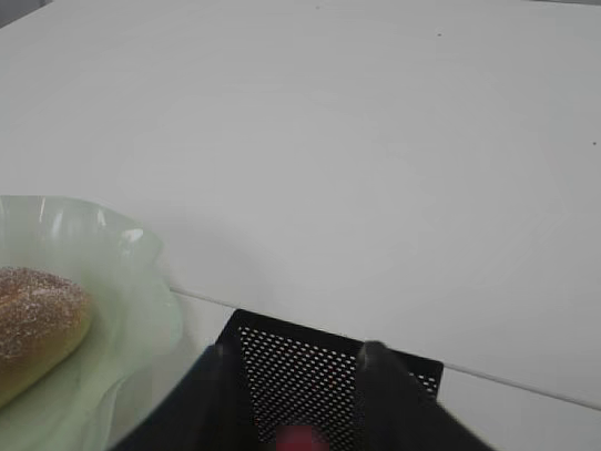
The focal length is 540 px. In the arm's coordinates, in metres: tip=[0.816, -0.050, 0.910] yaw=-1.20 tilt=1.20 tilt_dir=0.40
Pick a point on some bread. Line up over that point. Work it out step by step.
Bread: pixel (1, 331)
Going straight down, the gripper lands: below the picture
Error right in the picture: about -0.145 m
Error up in the picture: about 0.092 m
Picture right, in the arm's axes = (cos(yaw), sin(yaw)) = (cos(-1.20), sin(-1.20)) = (0.362, -0.932)
Picture up, in the arm's axes = (-sin(yaw), cos(yaw)) = (0.932, 0.362)
Move = error right * picture right + error up * picture up = -0.145 * (0.362, -0.932) + 0.092 * (0.932, 0.362) = (0.033, 0.168) m
Goal = tip + move = (0.816, -0.050) + (0.033, 0.168) = (0.849, 0.118) m
Distance to move = sqrt(0.033^2 + 0.168^2) = 0.171 m
Lined up before moving (within 0.02 m)? 0.171 >= 0.02, so no
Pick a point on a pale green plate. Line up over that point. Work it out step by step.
Pale green plate: pixel (128, 321)
Going straight down, the gripper lands: below the picture
Error right in the picture: about -0.099 m
Error up in the picture: about 0.122 m
Picture right, in the arm's axes = (cos(yaw), sin(yaw)) = (cos(-1.20), sin(-1.20)) = (0.362, -0.932)
Picture up, in the arm's axes = (-sin(yaw), cos(yaw)) = (0.932, 0.362)
Move = error right * picture right + error up * picture up = -0.099 * (0.362, -0.932) + 0.122 * (0.932, 0.362) = (0.078, 0.136) m
Goal = tip + move = (0.816, -0.050) + (0.078, 0.136) = (0.894, 0.086) m
Distance to move = sqrt(0.078^2 + 0.136^2) = 0.157 m
Lined up before moving (within 0.02 m)? 0.157 >= 0.02, so no
